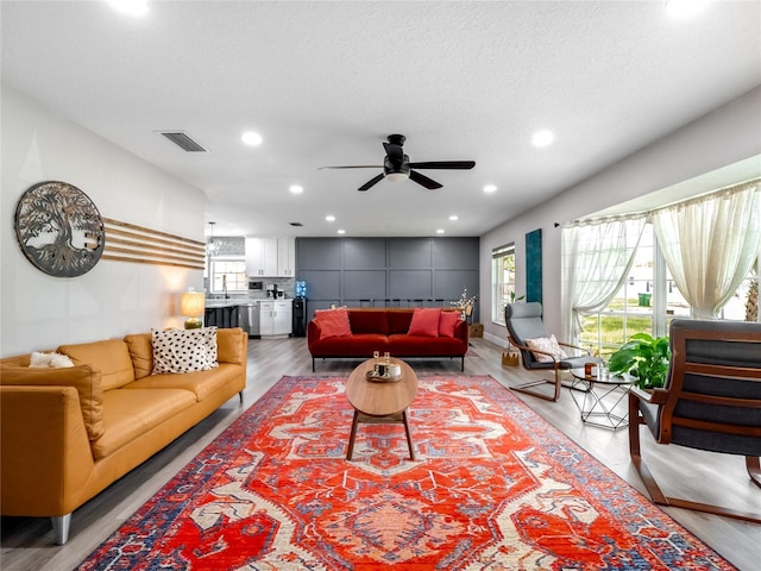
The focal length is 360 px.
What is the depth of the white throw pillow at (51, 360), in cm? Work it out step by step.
Opposite edges: (29, 361), (73, 361)
Real span ≈ 27.0 cm
Span in the image = 73 - 29 = 44 px
Depth = focal length * real span / span in the image = 360 * 27.0 / 44 = 220.9 cm
